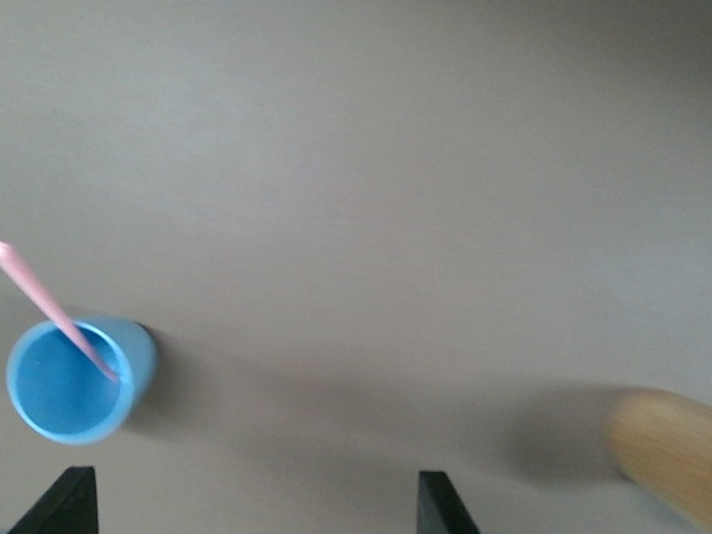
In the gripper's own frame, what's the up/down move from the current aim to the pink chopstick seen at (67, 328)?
1.7 cm up

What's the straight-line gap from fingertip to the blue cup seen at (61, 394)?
28.7 cm

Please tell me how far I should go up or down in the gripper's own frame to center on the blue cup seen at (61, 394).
4.8 cm down

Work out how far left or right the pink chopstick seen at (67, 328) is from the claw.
12.1 cm left

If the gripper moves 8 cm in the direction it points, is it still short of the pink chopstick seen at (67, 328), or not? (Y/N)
Y

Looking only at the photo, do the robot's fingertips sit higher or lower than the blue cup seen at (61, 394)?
lower

